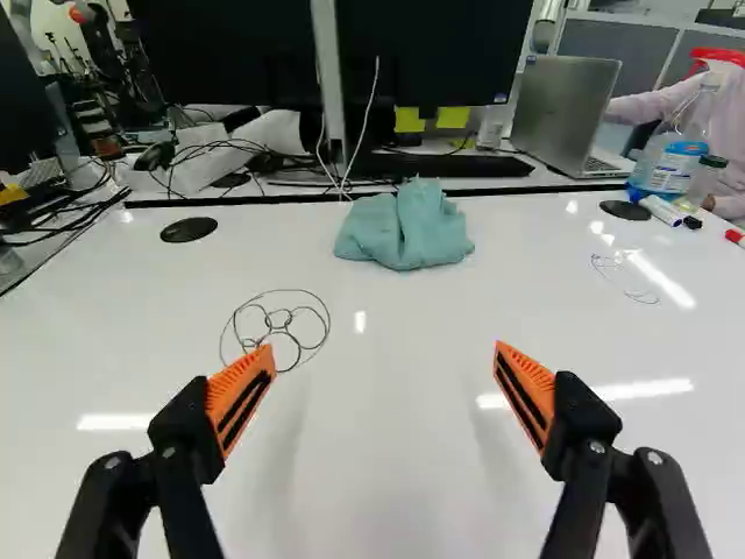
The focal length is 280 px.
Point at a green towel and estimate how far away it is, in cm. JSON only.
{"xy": [412, 230], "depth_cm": 42.2}
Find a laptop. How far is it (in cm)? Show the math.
Pixel: (565, 92)
Opposite edges: (572, 57), (572, 177)
Span in the image = 177 - 57 = 120 px
True span ≈ 24.8 cm
Distance from the camera = focal length * true span / span in the image = 280 * 24.8 / 120 = 57.9 cm
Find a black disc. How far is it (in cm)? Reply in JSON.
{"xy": [187, 230], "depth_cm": 47.0}
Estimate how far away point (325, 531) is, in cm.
17.8
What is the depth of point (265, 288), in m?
0.364
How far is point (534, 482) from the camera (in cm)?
19.9
